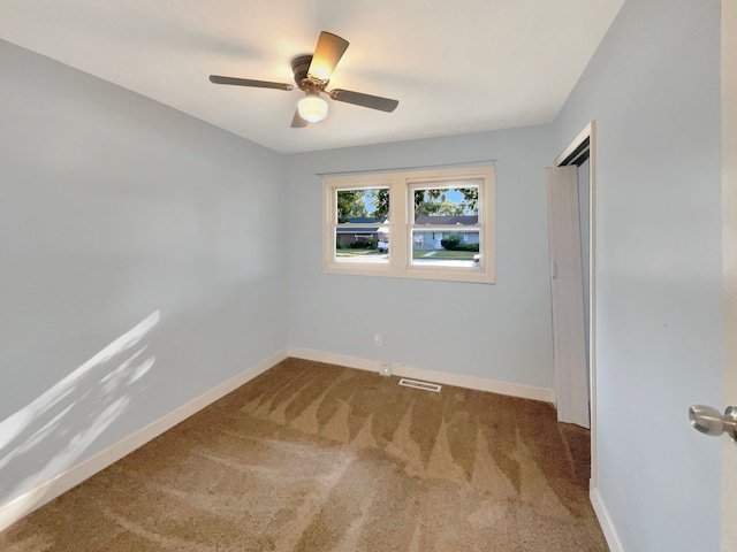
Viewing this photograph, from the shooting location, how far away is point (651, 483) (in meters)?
1.14

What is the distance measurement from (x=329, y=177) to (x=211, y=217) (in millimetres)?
1352

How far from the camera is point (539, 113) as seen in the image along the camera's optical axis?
2471mm

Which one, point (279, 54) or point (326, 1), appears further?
point (279, 54)

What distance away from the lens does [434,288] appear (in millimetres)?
3172

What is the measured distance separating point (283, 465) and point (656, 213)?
233cm

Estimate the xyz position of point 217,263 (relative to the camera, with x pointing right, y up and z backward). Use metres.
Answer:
(-1.38, 0.11, -2.84)

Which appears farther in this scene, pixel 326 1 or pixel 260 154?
pixel 260 154

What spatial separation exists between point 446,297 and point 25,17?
3220 mm

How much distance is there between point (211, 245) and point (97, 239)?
0.87 meters

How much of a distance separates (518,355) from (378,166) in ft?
7.65

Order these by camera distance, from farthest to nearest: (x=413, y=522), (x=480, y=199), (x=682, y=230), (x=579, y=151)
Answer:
1. (x=480, y=199)
2. (x=579, y=151)
3. (x=413, y=522)
4. (x=682, y=230)

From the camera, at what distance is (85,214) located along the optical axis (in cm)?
189

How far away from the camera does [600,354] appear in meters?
1.64

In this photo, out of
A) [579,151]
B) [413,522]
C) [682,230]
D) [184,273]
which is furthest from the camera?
[184,273]

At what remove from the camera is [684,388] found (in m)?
0.93

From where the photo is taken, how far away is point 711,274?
820mm

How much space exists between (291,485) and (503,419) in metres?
1.71

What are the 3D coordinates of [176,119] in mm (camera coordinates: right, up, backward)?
(-1480, 1213, -2408)

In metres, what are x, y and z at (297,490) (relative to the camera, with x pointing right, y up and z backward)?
(-0.41, -1.26, -1.83)

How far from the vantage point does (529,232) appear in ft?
9.21

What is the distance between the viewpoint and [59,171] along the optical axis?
1768mm
